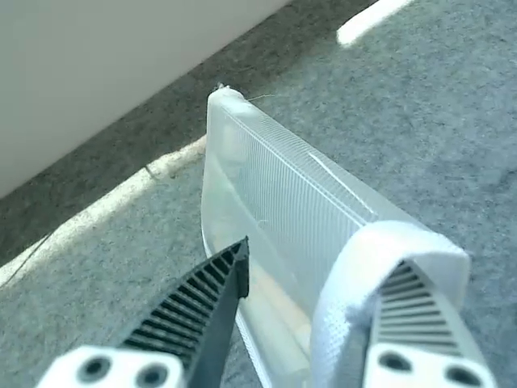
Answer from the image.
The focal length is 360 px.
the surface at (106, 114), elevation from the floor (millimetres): 17
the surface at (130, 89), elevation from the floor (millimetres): 26
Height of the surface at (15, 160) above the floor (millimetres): 30
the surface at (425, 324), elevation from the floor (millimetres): 163
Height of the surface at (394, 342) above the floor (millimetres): 167
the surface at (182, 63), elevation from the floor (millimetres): 17
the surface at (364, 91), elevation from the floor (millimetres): 0
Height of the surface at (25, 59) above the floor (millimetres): 111
